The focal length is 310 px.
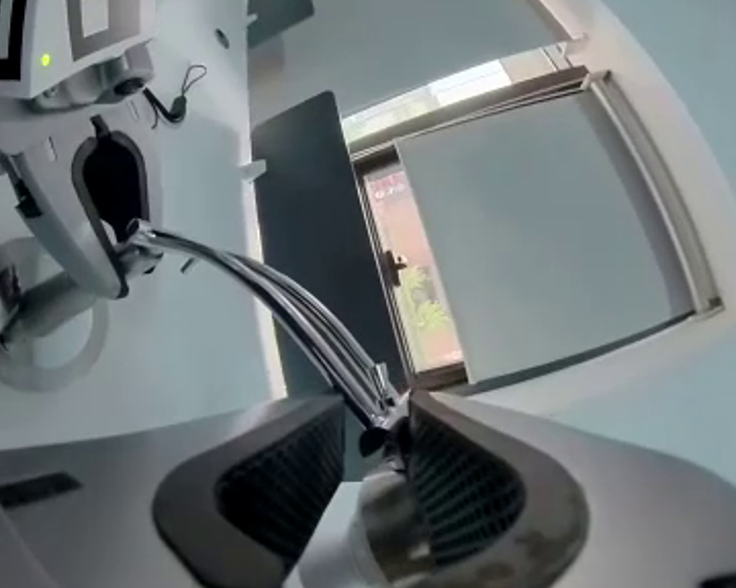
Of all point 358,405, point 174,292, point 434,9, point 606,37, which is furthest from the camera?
point 434,9

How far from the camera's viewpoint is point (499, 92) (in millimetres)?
742

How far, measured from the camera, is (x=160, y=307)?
1.338 feet

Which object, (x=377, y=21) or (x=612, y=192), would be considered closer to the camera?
(x=612, y=192)

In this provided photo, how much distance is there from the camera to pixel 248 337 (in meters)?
0.574

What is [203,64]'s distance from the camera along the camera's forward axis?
57.3cm

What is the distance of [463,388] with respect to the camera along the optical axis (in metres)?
0.771

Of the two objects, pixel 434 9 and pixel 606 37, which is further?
pixel 434 9

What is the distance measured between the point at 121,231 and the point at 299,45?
1191 mm

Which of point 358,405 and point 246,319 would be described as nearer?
point 358,405

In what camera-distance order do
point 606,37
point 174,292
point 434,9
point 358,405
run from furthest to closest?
1. point 434,9
2. point 606,37
3. point 174,292
4. point 358,405

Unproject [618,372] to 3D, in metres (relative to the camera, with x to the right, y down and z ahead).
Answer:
(0.495, 0.174, 0.513)

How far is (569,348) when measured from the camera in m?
0.677

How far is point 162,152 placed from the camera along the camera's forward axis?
44.5 centimetres

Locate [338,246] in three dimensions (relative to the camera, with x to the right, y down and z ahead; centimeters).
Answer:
(-5.7, -9.1, 58.1)

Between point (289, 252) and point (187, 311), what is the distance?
236 millimetres

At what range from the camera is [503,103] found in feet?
2.413

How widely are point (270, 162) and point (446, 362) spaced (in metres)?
0.706

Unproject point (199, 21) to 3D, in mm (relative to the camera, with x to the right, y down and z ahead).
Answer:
(-458, -691, 566)

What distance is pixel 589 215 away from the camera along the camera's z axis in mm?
661

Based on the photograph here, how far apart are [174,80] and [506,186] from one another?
0.820 m

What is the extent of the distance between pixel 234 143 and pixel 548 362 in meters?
0.933

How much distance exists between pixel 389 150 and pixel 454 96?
0.269m
